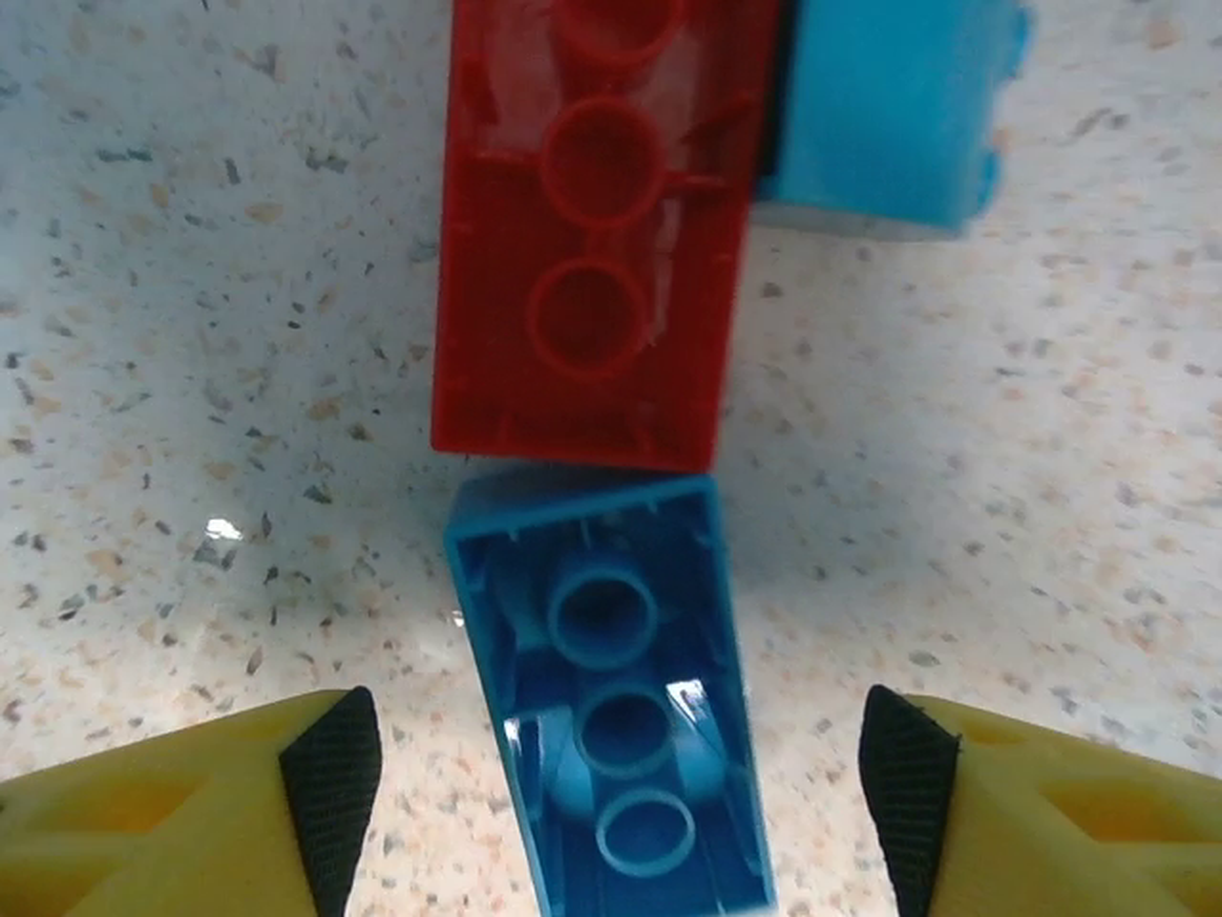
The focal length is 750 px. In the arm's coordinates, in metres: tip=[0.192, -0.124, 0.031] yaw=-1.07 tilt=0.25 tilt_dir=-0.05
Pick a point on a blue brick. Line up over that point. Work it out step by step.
Blue brick: pixel (621, 709)
Spot straight below the gripper: (619, 724)
Error right in the image ≈ 0.000 m
Error up in the image ≈ 0.000 m
Image right, in the arm's axes = (cos(yaw), sin(yaw)) = (cos(-1.07), sin(-1.07)) = (0.480, -0.877)
Image up, in the arm's axes = (-sin(yaw), cos(yaw)) = (0.877, 0.480)
Move = error right × image right + error up × image up = 0.000 × (0.480, -0.877) + 0.000 × (0.877, 0.480) = (0.000, 0.000) m
Goal = tip + move = (0.192, -0.124) + (0.000, 0.000) = (0.192, -0.124) m
Distance to move = √(0.000² + 0.000²) = 0.000 m
Lined up before moving (within 0.02 m)? 0.000 < 0.02, so yes
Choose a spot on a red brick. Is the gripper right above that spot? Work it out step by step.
Red brick: pixel (594, 230)
Spot straight below the gripper: (619, 724)
Error right in the image ≈ -0.003 m
Error up in the image ≈ 0.060 m
Image right, in the arm's axes = (cos(yaw), sin(yaw)) = (cos(-1.07), sin(-1.07)) = (0.480, -0.877)
Image up, in the arm's axes = (-sin(yaw), cos(yaw)) = (0.877, 0.480)
Move = error right × image right + error up × image up = -0.003 × (0.480, -0.877) + 0.060 × (0.877, 0.480) = (0.051, 0.031) m
Goal = tip + move = (0.192, -0.124) + (0.051, 0.031) = (0.243, -0.093) m
Distance to move = √(0.051² + 0.031²) = 0.060 m
Lined up (within 0.02 m)? 0.060 ≥ 0.02, so no
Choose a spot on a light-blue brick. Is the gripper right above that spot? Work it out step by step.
Light-blue brick: pixel (888, 106)
Spot straight below the gripper: (619, 724)
Error right in the image ≈ 0.025 m
Error up in the image ≈ 0.071 m
Image right, in the arm's axes = (cos(yaw), sin(yaw)) = (cos(-1.07), sin(-1.07)) = (0.480, -0.877)
Image up, in the arm's axes = (-sin(yaw), cos(yaw)) = (0.877, 0.480)
Move = error right × image right + error up × image up = 0.025 × (0.480, -0.877) + 0.071 × (0.877, 0.480) = (0.074, 0.012) m
Goal = tip + move = (0.192, -0.124) + (0.074, 0.012) = (0.266, -0.112) m
Distance to move = √(0.074² + 0.012²) = 0.075 m
Lined up (within 0.02 m)? 0.075 ≥ 0.02, so no
